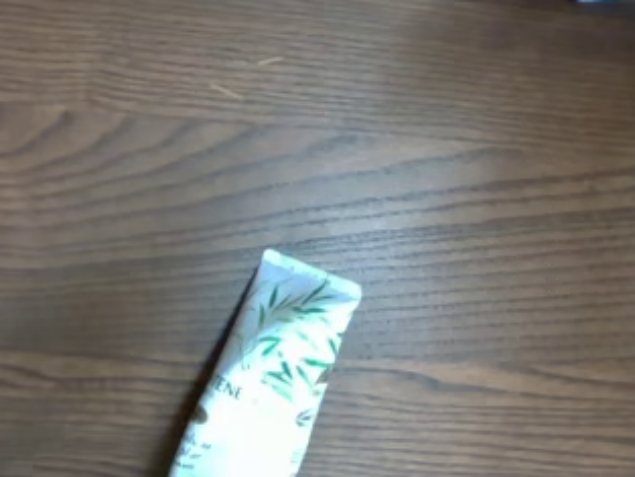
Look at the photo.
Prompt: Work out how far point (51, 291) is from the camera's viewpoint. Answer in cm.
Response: ~32.5 cm.

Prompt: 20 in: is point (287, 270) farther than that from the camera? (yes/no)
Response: No.

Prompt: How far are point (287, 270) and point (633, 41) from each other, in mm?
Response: ~245 mm.

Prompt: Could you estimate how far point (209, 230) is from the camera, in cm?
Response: ~33.9 cm.

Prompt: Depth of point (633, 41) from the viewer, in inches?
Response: ~15.2 in.

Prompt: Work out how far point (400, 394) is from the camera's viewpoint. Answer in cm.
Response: ~34.4 cm.

